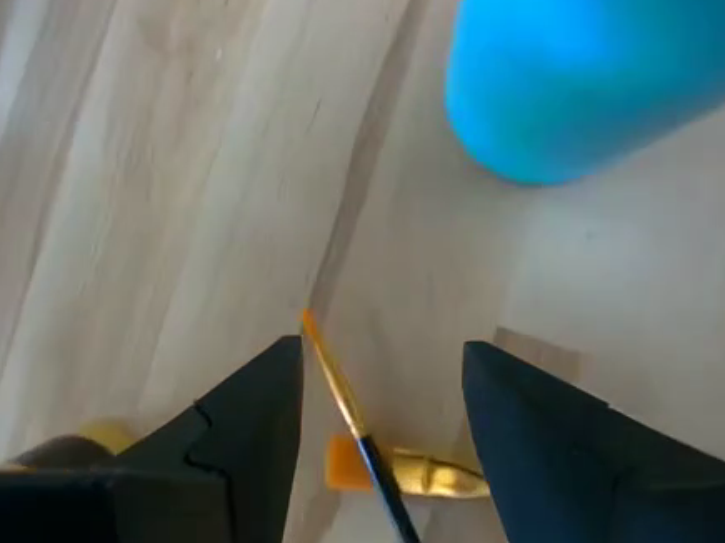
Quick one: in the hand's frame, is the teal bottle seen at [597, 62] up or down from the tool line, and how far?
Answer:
Up: 0.056 m
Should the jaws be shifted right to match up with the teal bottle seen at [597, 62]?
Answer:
Yes
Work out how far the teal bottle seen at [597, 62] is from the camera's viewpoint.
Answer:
Approx. 0.069 m
